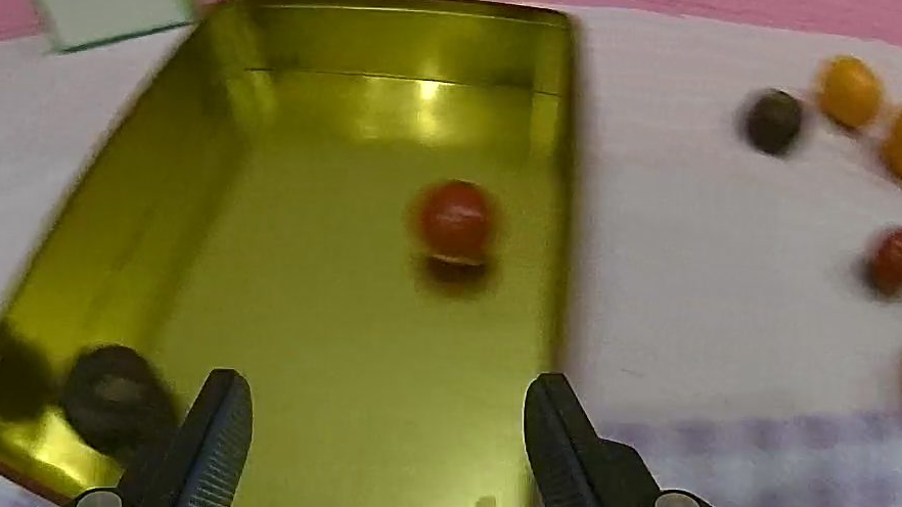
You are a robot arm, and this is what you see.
**Is the red tomato at (x=456, y=219) less than 7 cm wide? (Y/N)**
Y

**Given that the gold tin at (x=280, y=449) won't move, must the dark round fruit at (x=111, y=408) go left or right to reach it?**
right

**To bring the red tomato at (x=456, y=219) to the dark round fruit at (x=111, y=408), is the motion to the right or to the left in the image?**
left

**Considering only the image's vertical axis, to reach the gold tin at (x=280, y=449), which way does the red tomato at (x=456, y=219) need to move?**
down

**In this photo, would you say the dark round fruit at (x=111, y=408) is down or up from the red tomato at (x=456, y=219)?**
down

